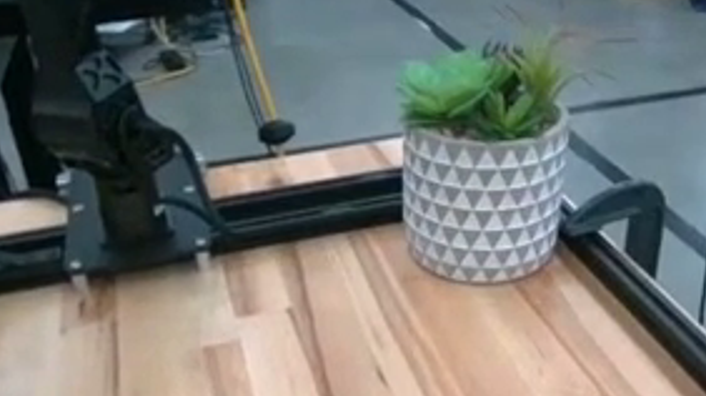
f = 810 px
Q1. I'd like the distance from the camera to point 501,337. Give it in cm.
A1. 60.0 centimeters.

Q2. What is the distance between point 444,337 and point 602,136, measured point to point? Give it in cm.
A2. 256.5 centimeters.

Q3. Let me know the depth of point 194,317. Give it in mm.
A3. 647 millimeters.

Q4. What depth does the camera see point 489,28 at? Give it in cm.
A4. 424.2 centimeters.

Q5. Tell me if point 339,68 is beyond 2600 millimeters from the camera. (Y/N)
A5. Y.

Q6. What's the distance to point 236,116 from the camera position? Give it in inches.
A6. 130.7 inches.

